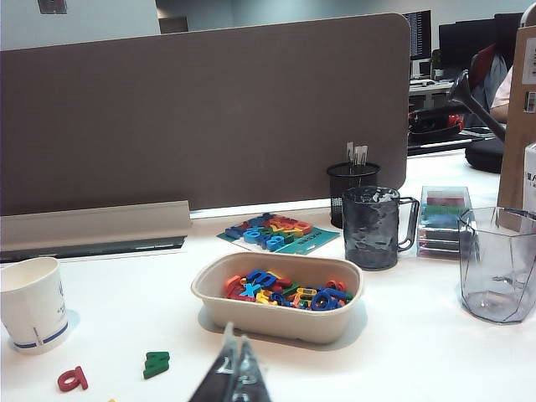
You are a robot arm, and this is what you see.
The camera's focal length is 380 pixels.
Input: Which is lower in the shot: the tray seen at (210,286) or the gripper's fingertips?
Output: The gripper's fingertips.
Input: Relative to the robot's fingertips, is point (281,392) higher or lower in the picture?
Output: Lower.
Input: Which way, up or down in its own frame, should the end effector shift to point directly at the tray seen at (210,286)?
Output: Down.
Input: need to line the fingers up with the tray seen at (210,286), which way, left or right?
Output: Left.
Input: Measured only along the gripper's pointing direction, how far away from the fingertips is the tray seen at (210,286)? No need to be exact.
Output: Roughly 27 centimetres.
